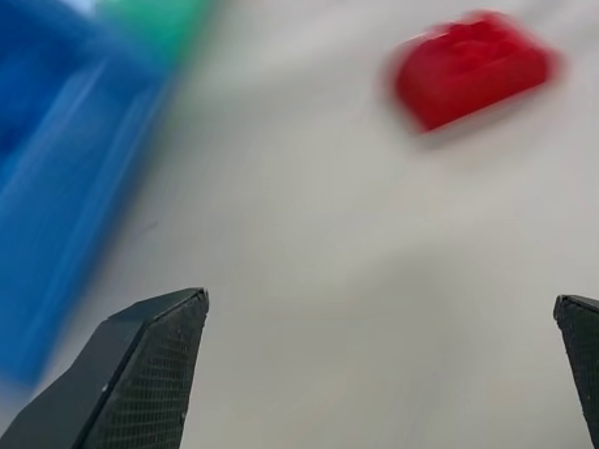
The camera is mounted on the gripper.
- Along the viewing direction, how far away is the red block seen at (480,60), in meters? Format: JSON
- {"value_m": 0.175}
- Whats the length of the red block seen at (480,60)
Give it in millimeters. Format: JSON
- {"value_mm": 51}
